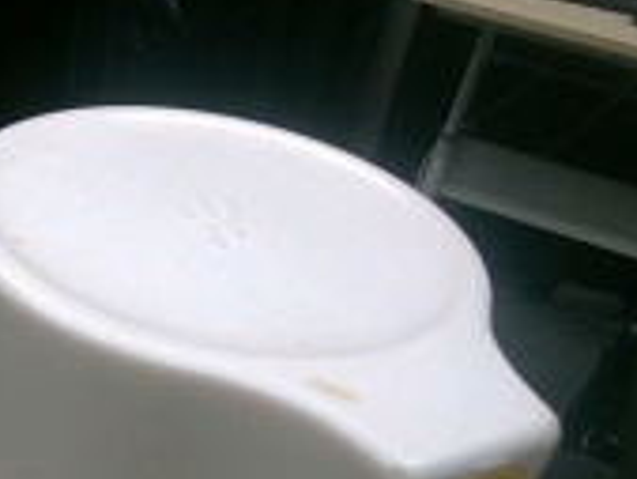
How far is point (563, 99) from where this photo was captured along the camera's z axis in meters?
1.84

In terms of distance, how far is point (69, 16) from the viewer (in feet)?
4.93

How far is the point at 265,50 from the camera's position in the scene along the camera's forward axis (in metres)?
2.05

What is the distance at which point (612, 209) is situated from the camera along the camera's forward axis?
1.82 metres

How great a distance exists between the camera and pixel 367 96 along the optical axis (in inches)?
79.69

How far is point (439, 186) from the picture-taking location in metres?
1.83

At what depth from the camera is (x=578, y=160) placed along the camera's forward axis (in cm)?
189.2

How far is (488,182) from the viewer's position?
1832 millimetres
